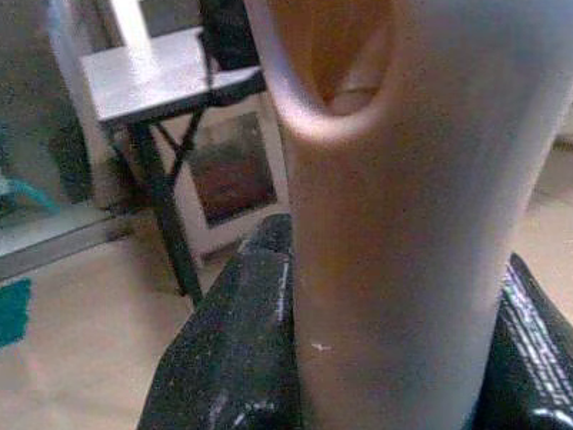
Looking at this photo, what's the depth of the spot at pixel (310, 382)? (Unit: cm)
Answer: approximately 6.4 centimeters
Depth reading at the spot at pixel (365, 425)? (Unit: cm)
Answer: approximately 6.2 centimeters
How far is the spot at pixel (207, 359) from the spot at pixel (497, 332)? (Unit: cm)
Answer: approximately 3.0 centimeters
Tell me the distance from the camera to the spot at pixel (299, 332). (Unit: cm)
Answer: approximately 6.4 centimeters
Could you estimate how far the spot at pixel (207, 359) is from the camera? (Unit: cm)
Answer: approximately 6.1 centimeters
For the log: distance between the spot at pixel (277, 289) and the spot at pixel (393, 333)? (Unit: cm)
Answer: approximately 1.6 centimeters
